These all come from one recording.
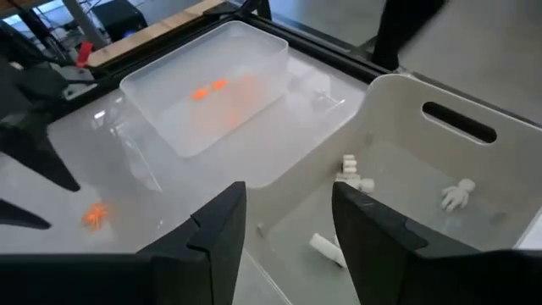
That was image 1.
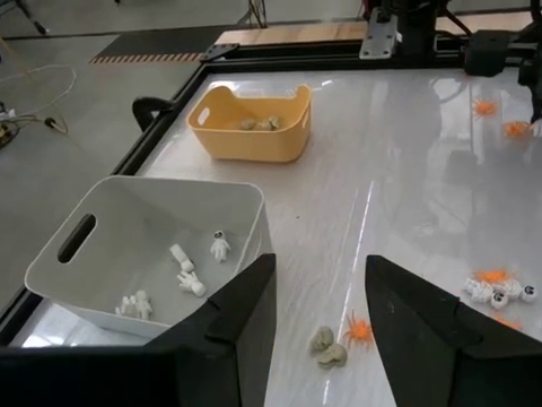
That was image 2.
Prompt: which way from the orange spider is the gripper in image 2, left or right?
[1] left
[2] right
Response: 1

